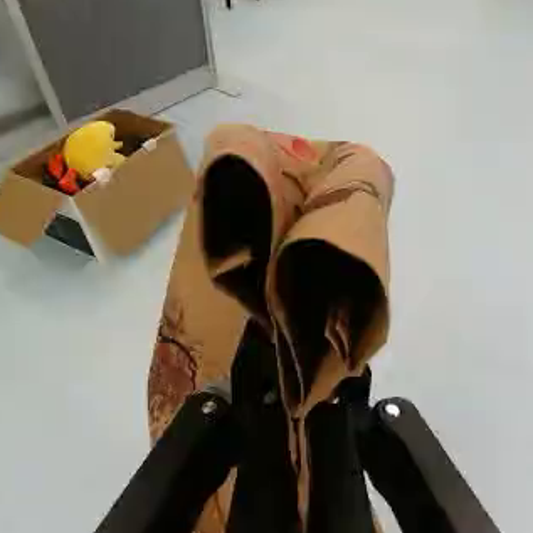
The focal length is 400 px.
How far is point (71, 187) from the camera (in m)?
1.17
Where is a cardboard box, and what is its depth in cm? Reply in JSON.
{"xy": [113, 214], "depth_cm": 125.7}
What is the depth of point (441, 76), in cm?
250.1
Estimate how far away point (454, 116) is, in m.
2.11
